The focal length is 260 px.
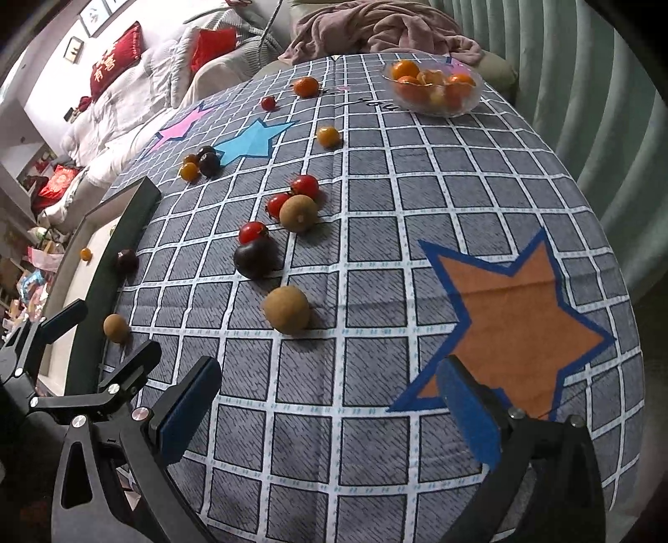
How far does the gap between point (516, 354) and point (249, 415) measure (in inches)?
6.07

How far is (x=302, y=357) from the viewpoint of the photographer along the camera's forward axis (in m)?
0.14

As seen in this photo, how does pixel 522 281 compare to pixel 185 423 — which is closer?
pixel 185 423

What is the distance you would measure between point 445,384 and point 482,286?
0.234 ft

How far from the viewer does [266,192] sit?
8.45 inches

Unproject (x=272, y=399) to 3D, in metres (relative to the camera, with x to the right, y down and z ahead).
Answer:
(-0.030, 0.063, 0.130)

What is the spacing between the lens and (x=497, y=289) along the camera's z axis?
13.0 cm

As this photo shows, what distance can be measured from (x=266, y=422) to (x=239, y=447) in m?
0.02

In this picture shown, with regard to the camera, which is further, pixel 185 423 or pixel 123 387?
pixel 123 387

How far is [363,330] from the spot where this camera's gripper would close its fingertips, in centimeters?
2.4

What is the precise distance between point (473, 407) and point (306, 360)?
9.1 cm

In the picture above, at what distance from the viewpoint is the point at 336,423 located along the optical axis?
0.383ft

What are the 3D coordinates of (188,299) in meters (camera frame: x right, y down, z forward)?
(-0.107, 0.010, 0.177)

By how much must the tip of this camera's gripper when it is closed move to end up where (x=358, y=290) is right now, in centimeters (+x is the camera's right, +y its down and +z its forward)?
(1.6, -3.4, 2.0)

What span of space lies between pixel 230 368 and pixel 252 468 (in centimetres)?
6.3

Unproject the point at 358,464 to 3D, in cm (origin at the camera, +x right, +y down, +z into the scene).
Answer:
(1.5, 8.8, 10.4)

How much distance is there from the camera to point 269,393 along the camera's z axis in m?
0.13

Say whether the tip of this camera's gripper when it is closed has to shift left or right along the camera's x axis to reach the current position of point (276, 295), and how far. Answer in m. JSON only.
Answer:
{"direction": "left", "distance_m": 0.029}

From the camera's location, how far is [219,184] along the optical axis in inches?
9.39

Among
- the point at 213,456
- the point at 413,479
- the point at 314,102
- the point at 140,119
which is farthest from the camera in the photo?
the point at 140,119

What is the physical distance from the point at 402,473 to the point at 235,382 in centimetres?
10.7

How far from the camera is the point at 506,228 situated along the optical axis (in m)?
0.15

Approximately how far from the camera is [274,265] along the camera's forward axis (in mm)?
173

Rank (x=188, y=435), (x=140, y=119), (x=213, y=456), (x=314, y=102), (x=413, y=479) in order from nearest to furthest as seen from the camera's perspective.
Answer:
1. (x=188, y=435)
2. (x=413, y=479)
3. (x=213, y=456)
4. (x=314, y=102)
5. (x=140, y=119)

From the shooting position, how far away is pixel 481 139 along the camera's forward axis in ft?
0.64

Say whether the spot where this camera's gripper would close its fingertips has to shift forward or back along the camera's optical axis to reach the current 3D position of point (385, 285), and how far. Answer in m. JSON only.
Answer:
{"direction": "forward", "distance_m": 0.019}

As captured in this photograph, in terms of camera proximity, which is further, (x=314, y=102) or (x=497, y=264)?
(x=314, y=102)
